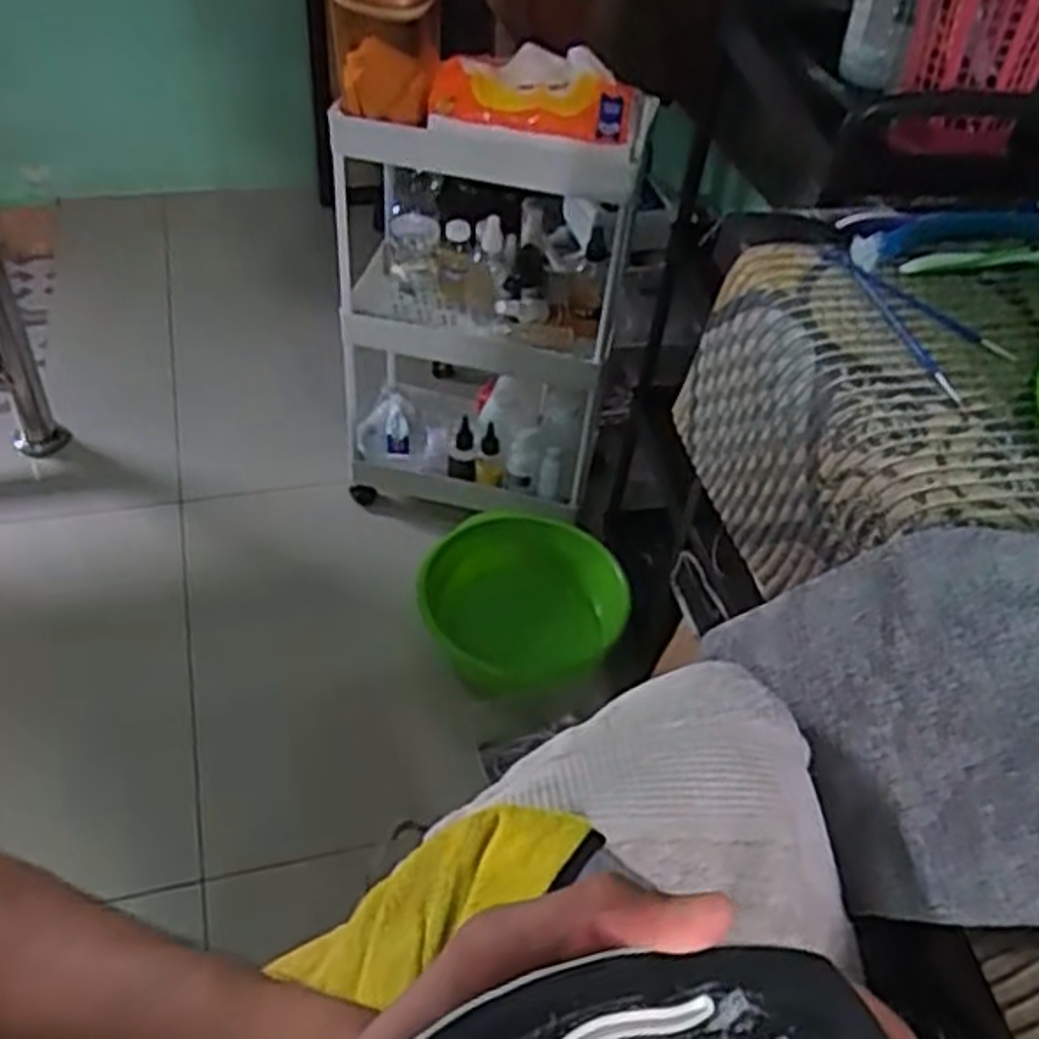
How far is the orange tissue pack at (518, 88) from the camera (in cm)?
104.7
